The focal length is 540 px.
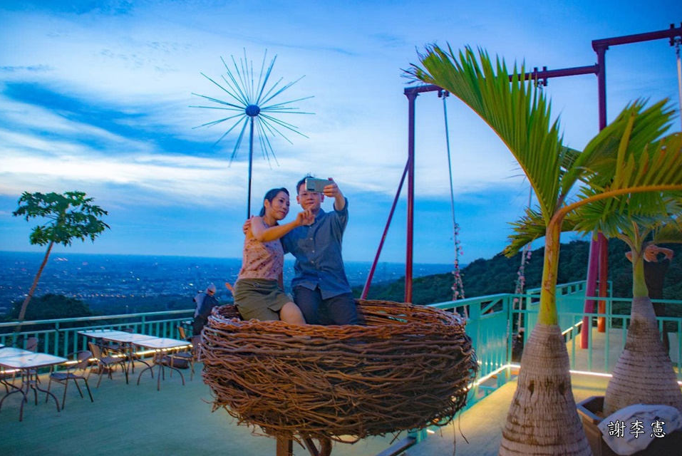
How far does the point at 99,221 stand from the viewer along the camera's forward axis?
844 cm

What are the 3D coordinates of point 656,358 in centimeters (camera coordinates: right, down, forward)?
(160, 66, 275)

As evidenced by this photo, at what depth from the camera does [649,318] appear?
2.81 m

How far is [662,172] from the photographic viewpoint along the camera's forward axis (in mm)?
1473

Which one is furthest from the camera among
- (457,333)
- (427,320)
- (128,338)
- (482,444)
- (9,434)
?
(128,338)

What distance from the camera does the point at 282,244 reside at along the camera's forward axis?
168cm

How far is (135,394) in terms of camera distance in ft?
20.1

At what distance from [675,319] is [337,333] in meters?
4.50

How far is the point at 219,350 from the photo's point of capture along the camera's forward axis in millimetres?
1165

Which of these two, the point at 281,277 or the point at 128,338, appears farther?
the point at 128,338

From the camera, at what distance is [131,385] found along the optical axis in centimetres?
661

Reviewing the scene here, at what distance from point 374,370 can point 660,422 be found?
2.15m

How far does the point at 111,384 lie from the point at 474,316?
15.3ft

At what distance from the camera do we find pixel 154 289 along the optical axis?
13.0 m

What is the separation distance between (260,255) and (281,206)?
16 centimetres

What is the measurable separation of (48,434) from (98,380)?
1969 millimetres

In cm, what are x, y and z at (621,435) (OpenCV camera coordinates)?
(132, 98, 256)

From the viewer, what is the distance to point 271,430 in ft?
3.93

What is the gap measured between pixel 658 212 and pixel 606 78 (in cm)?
539

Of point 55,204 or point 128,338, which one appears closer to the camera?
point 128,338

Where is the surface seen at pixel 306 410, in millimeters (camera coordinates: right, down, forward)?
(-68, 361, 1068)

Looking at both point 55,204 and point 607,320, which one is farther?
point 55,204

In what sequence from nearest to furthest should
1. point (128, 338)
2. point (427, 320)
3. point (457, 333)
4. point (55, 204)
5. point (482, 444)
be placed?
point (457, 333) → point (427, 320) → point (482, 444) → point (128, 338) → point (55, 204)
